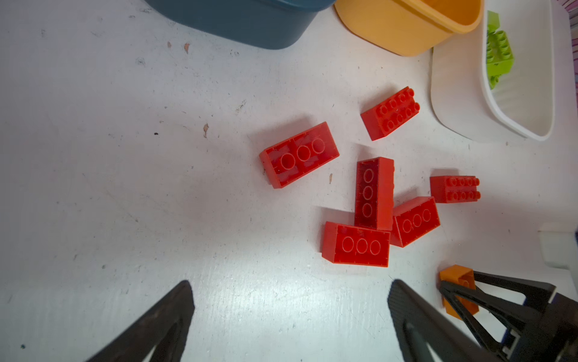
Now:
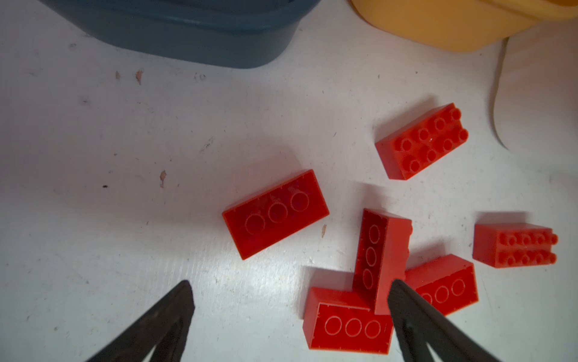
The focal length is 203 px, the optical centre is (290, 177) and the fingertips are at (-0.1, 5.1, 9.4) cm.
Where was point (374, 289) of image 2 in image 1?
[373, 216]
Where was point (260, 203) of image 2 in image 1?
[291, 144]
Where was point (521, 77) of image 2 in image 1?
[445, 74]
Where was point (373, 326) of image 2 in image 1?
[375, 245]
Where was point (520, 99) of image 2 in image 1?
[446, 86]
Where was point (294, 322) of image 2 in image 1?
[314, 255]
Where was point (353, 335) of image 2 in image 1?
[362, 252]
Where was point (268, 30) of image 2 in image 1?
[301, 11]
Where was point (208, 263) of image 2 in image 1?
[243, 203]
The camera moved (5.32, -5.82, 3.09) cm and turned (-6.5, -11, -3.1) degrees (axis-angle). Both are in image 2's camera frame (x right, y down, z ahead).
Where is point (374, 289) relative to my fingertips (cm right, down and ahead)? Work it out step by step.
In image 1: (373, 216)
Lens distortion: small
Corrected for the turn = (373, 216) rotated by (6.5, 11, 3.1) degrees = (419, 201)
Parallax in y = 201 - 289 = -88 px
Pixels from centre = 201 - 177 = 24 px
Depth = (focal length * move down - pixels from centre * move ahead) / parallax = (203 * (-5.82) - 24 * 3.09) / (-88) = (-1181.46 - 74.16) / (-88) = -1255.62 / (-88) = 14.3 cm
Right of the camera ≈ 5.8 cm
Down from the camera ≈ 7.4 cm
Offset = (right, down, depth) - fingertips = (5.8, 7.4, 14.3) - (-0.1, 5.1, 9.4) = (5.9, 2.3, 4.9) cm
If I closed now, would that point be between the fingertips? no
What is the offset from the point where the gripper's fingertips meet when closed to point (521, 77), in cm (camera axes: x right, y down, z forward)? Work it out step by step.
In image 1: (445, 74)
Lens distortion: small, but non-square pixels can throw off triangulation
Depth by eye ≈ 15.5 cm
Right of the camera ≈ 17.7 cm
Down from the camera ≈ -7.1 cm
Offset = (right, down, depth) - fingertips = (17.7, -7.1, 15.5) - (-0.1, 5.1, 9.4) = (17.8, -12.2, 6.1) cm
If I closed now, would that point be between the fingertips? no
